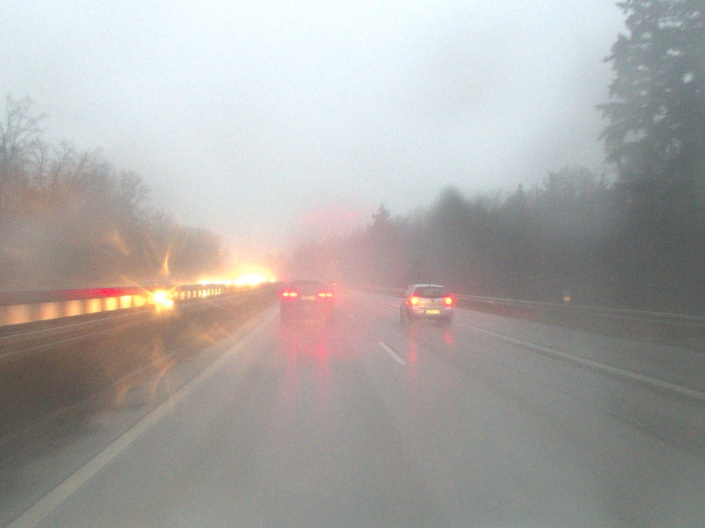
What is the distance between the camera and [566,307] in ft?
110

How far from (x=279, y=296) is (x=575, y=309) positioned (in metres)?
12.7

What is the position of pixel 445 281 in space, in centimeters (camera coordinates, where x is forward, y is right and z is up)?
(2963, 323, -59)

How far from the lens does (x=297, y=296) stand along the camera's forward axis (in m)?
27.3

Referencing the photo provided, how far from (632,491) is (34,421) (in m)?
5.41

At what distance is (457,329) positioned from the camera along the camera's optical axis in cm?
2959

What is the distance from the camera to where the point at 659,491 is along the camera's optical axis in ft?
20.4

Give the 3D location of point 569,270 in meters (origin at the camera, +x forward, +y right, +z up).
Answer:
(33.71, 8.54, -0.26)

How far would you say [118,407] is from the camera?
11043mm

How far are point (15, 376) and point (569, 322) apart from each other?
1063 inches

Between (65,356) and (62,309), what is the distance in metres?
2.58

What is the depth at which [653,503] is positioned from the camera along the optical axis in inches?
238

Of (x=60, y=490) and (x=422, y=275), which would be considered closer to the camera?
(x=60, y=490)

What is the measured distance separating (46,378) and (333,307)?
59.2 feet

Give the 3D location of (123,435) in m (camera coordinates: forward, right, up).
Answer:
(8.36, -2.25, -1.62)

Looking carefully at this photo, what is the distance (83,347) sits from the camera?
11.9m

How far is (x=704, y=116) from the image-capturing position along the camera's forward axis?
6502 centimetres

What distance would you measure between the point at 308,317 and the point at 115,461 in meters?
20.1

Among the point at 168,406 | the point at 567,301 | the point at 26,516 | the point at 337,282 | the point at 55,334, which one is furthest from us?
the point at 567,301

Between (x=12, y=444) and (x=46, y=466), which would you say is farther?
(x=12, y=444)

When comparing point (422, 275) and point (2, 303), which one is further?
point (422, 275)

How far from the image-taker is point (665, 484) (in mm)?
6649

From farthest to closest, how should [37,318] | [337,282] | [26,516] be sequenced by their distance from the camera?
[337,282]
[37,318]
[26,516]
